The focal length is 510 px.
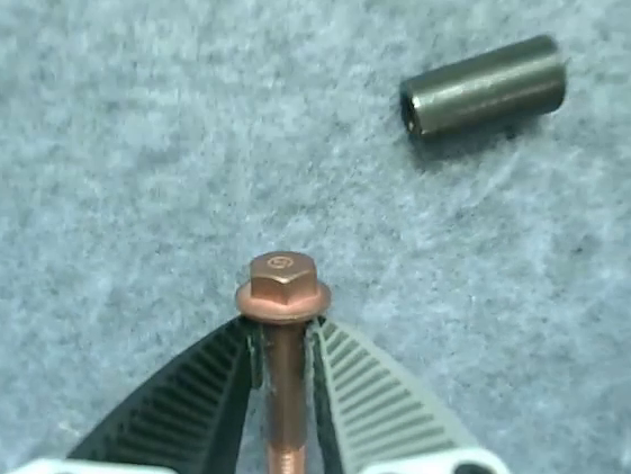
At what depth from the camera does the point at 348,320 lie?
0.140m

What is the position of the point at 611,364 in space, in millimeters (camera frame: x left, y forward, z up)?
(-80, 140, -34)

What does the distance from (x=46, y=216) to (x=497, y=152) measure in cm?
12.2

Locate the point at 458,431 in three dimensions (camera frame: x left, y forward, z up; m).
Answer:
(-0.023, 0.084, -0.032)

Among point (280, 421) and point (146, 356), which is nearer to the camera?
point (280, 421)

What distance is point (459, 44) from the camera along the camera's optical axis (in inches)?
5.10

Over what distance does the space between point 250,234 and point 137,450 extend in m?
0.067

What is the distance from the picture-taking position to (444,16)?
0.128m

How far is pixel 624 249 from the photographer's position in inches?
5.34

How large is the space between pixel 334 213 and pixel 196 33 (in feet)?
0.191

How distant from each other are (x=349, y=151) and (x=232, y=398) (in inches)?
2.71

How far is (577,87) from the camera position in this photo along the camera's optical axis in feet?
0.428

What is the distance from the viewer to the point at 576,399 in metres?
0.142

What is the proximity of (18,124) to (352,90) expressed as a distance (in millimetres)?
89

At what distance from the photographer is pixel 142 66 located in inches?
5.15

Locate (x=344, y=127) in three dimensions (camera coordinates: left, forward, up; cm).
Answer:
(-0.8, 13.3, 2.8)

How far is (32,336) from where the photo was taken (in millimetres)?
142

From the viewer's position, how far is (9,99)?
0.133 m

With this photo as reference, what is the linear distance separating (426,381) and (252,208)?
68 mm
